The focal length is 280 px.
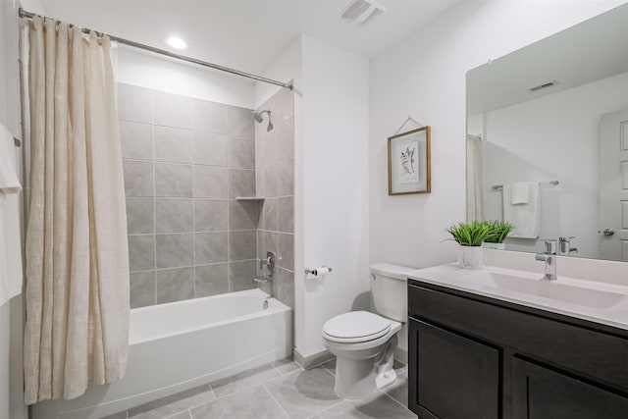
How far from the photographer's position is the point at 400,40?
7.07ft

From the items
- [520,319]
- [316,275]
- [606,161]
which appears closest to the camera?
[520,319]

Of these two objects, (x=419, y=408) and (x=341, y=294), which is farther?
(x=341, y=294)

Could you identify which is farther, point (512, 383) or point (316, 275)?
point (316, 275)

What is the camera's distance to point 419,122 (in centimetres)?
203

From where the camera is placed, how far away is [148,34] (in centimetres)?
209

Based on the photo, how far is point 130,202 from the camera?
2.33 m

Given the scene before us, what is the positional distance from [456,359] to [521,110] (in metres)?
1.36

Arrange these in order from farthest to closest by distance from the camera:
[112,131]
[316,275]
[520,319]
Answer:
[316,275] > [112,131] > [520,319]

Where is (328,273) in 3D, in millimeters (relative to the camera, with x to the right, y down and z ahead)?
(114, 509, 2195)

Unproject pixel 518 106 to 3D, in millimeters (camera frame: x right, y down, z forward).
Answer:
(1147, -578, 1543)

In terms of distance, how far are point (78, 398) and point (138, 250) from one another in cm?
108

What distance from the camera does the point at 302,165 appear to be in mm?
2096

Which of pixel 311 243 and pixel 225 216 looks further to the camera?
pixel 225 216

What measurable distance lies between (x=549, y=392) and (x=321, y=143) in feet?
6.08

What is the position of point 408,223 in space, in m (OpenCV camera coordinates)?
(0.73, 0.11, 2.11)

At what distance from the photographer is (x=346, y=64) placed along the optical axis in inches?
91.1

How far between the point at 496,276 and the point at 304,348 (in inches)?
56.4

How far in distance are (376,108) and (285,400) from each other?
230 centimetres

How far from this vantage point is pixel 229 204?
275 cm

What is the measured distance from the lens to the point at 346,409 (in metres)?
1.67

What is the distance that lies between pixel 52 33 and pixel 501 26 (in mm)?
2461

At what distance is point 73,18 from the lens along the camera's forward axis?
1899mm
